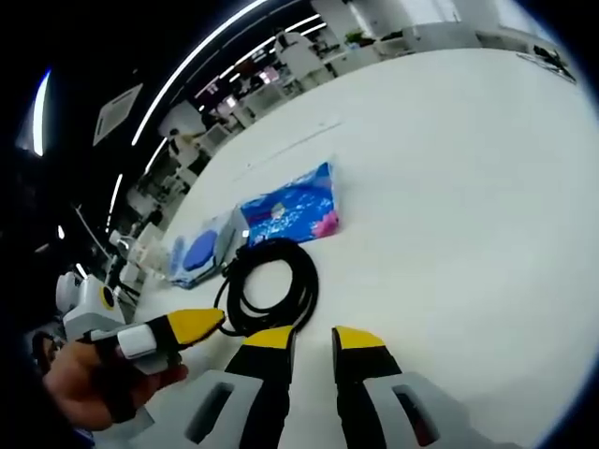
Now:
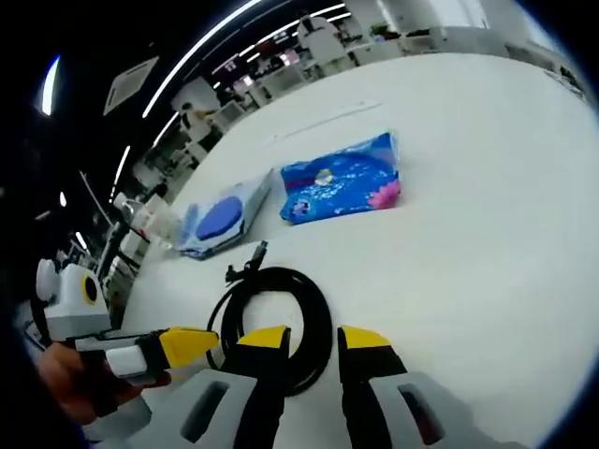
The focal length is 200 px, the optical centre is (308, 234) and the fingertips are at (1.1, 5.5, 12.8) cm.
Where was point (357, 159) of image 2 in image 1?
[305, 190]
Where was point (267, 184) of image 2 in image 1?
[233, 220]
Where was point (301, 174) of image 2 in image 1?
[258, 210]
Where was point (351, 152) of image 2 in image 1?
[299, 184]
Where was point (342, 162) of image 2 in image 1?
[292, 194]
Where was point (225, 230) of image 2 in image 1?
[204, 262]
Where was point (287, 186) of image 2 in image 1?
[249, 221]
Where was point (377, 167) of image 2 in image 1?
[321, 196]
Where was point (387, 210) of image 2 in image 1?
[328, 237]
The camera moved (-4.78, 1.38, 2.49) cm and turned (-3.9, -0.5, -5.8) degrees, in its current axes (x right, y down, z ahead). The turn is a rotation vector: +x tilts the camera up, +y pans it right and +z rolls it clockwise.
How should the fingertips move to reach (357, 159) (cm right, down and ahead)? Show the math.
Match in image 1: (305, 190)
Lens distortion: too large to triangulate
Depth ≈ 19.5 cm
Right of the camera ≈ 5.2 cm
Down from the camera ≈ -7.9 cm
Offset = (right, down, depth) - fingertips = (5.2, -7.9, 19.5) - (1.1, 5.5, 12.8) = (4.1, -13.4, 6.7) cm
If I closed now, would that point be between the fingertips? no
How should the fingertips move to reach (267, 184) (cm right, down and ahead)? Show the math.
Match in image 1: (233, 220)
Lens distortion: small
Without the rotation = (233, 220) rotated by (3.9, 0.5, 5.8) degrees = (237, 199)
Parallax in x = 237 - 267 = -30 px
Pixels from centre = 237 - 308 = -71 px
Depth = (focal length · move right - pixels from centre · move ahead) / parallax = (200 · (-4.78) - (-71) · 2.49) / (-30) = (-956 - (-176.79)) / (-30) = -779.21 / (-30) = 26.0 cm
Right of the camera ≈ -5.6 cm
Down from the camera ≈ -6.7 cm
Offset = (right, down, depth) - fingertips = (-5.6, -6.7, 26.0) - (1.1, 5.5, 12.8) = (-6.7, -12.2, 13.2) cm
If I closed now, would that point be between the fingertips? no
